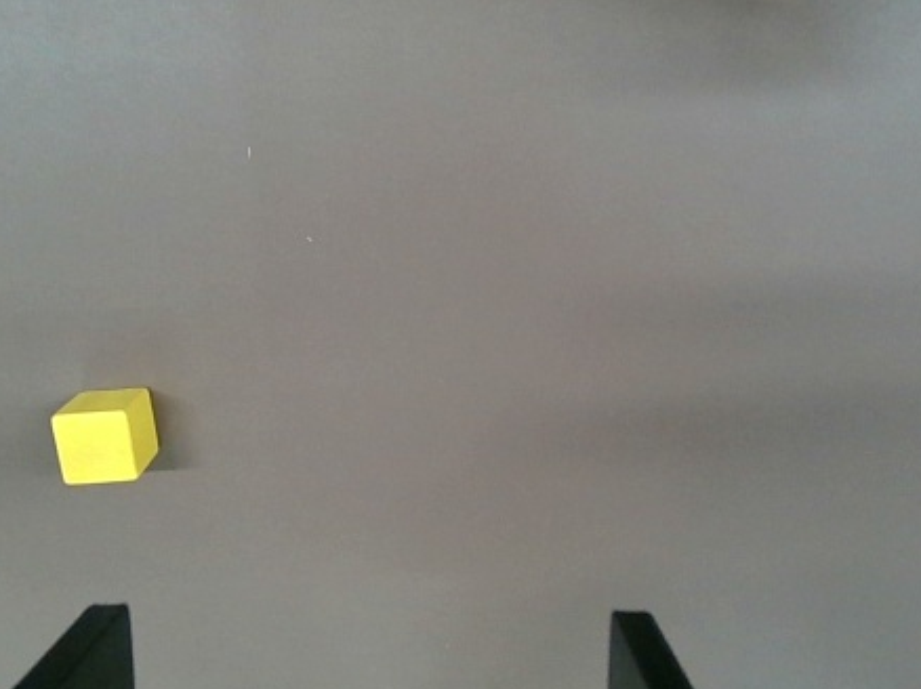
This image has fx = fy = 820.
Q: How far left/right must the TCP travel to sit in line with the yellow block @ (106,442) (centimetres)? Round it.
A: Left by 19 cm.
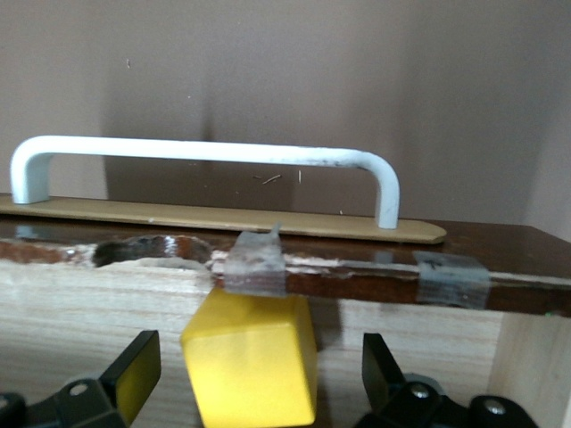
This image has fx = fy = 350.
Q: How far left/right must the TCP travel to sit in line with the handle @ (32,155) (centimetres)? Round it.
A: Left by 10 cm.
